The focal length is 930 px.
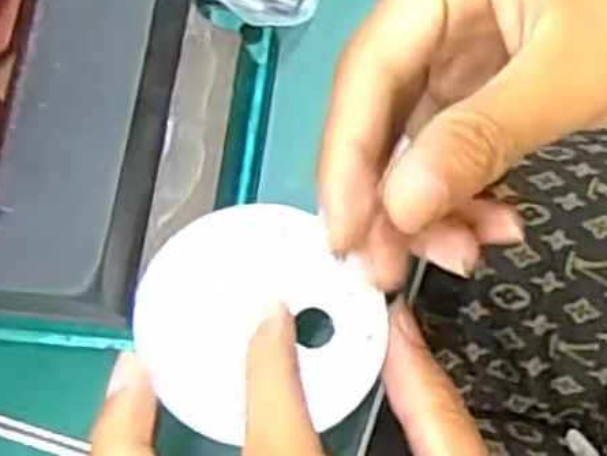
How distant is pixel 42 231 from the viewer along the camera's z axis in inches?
9.01

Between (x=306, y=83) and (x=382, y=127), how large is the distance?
0.301 feet

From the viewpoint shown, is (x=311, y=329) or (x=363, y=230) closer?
(x=363, y=230)

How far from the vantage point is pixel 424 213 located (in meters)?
0.211

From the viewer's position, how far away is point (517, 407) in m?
0.463

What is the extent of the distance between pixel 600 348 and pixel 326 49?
215 mm

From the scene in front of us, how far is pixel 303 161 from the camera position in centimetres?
29.8

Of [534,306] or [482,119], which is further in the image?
[534,306]

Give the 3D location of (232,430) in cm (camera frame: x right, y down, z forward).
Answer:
(-1.7, 4.9, 23.3)

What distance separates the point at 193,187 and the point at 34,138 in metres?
0.044

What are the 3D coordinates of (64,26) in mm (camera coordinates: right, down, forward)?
(-59, -51, 242)

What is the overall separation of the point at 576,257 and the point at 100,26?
26.9 centimetres

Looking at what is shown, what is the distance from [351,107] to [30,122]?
7.9cm

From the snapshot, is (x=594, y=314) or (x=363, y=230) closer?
(x=363, y=230)

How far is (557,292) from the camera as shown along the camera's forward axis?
0.434 metres

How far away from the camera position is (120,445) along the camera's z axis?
0.217m

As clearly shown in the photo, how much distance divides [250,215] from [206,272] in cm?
2.0

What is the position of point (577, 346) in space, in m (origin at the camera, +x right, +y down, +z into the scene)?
(0.131, 0.057, 0.434)

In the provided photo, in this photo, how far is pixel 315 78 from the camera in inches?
12.09

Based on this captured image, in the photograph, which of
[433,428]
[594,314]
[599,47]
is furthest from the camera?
[594,314]

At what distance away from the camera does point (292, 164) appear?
29.6 centimetres

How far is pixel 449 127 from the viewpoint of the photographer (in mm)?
214

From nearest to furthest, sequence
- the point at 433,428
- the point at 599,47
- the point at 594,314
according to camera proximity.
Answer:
the point at 599,47, the point at 433,428, the point at 594,314
